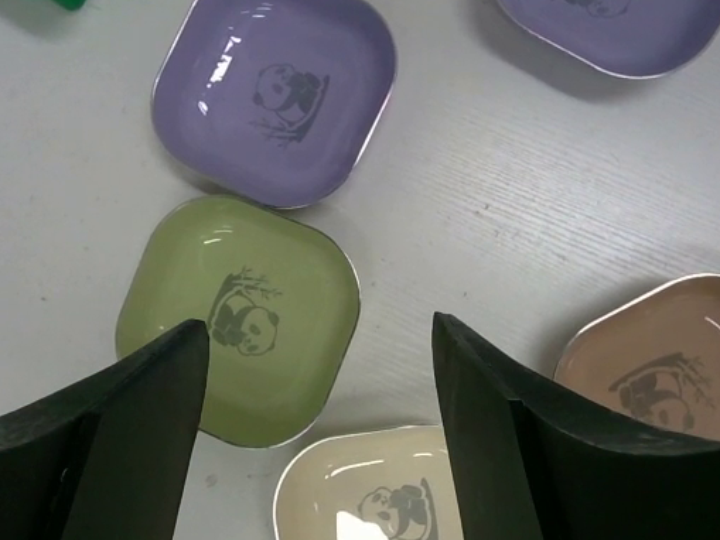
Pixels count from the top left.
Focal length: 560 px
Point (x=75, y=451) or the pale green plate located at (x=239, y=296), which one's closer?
point (x=75, y=451)
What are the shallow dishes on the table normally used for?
Holding or serving food
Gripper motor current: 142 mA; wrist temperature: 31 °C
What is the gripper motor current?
142 mA
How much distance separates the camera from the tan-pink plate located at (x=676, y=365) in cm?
around 35.2 centimeters
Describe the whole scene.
Several shallow, rounded-square plates in different colors are spread over a pale tabletop, seen from above. Two dark gripper fingers reach in from the bottom of the view. A bit of something bright green shows at the top left corner.
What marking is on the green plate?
It has a gray picture of a panda with a leafy branch.
